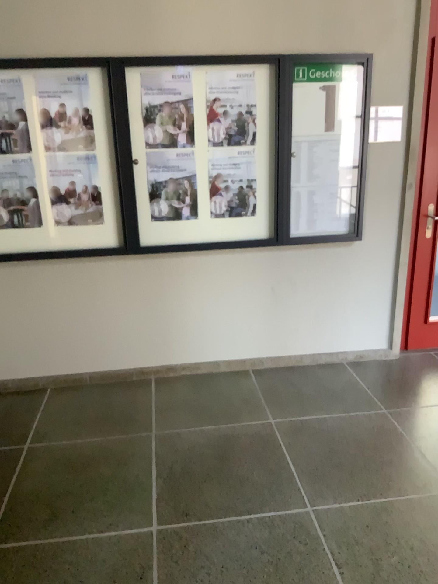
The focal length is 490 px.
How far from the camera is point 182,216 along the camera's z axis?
3.09 m

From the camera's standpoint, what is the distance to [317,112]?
3.00 metres

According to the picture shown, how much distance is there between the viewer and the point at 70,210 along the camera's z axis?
9.78 feet

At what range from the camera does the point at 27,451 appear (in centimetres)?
255

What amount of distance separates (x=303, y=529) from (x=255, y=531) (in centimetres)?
20

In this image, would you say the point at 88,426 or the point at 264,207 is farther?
the point at 264,207

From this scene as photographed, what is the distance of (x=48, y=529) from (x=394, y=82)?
3.04 m

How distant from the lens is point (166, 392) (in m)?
3.12

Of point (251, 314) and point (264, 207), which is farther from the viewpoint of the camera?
point (251, 314)

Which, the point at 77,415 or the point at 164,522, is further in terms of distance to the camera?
the point at 77,415

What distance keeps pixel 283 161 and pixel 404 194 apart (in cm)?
84

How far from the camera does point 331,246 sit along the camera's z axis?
3281 mm

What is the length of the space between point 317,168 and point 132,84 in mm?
1231

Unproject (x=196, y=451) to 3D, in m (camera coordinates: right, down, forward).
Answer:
(-0.11, 0.86, 2.53)

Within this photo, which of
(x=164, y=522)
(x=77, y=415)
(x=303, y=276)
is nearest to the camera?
(x=164, y=522)

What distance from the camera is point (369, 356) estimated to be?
138 inches

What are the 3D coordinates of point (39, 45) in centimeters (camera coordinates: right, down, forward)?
(-98, -132, 269)

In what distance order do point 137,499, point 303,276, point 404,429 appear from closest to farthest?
point 137,499 → point 404,429 → point 303,276

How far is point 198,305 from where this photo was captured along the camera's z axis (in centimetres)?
328

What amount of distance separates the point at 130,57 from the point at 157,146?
500 mm

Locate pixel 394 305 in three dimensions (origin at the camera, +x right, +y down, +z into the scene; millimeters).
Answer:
(1247, 142, 3455)

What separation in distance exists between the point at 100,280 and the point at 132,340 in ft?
1.51

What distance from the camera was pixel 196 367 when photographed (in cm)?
337
